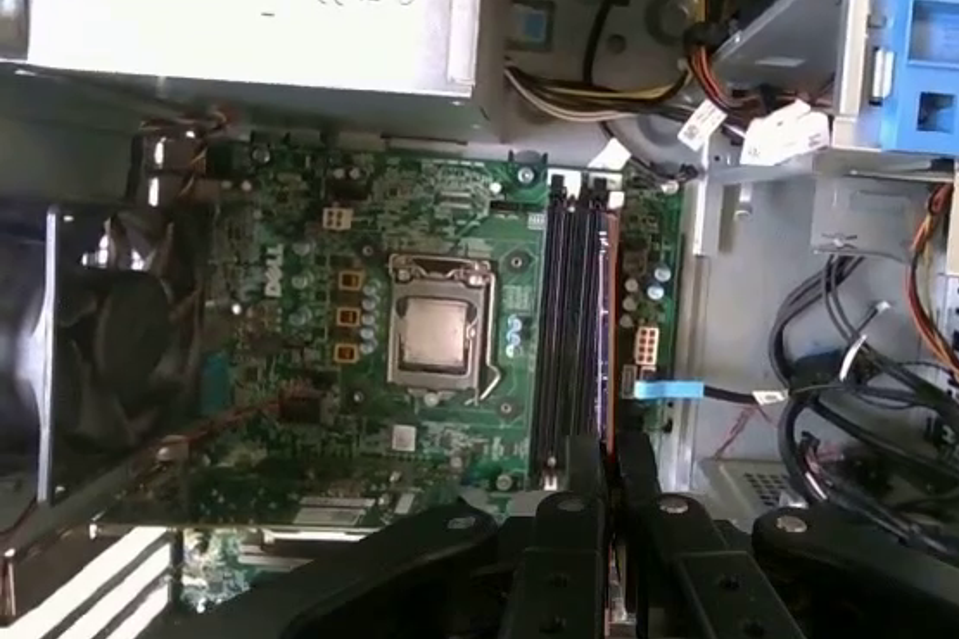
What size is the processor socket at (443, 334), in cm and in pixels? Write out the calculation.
Actual size: about 6.7 cm
Edge pixels: (442, 390), (445, 257)
Size in the image = sqrt((445 - 442)^2 + (390 - 257)^2) = 133 px
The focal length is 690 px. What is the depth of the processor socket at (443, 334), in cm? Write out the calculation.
Depth = focal length * actual size / size in the image = 690 * 6.7 / 133 = 34.8 cm
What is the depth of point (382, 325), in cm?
34.3
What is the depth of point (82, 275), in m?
0.21
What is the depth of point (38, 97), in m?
0.21
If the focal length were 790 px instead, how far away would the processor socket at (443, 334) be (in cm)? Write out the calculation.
Depth = focal length * actual size / size in the image = 790 * 6.7 / 133 = 39.8 cm
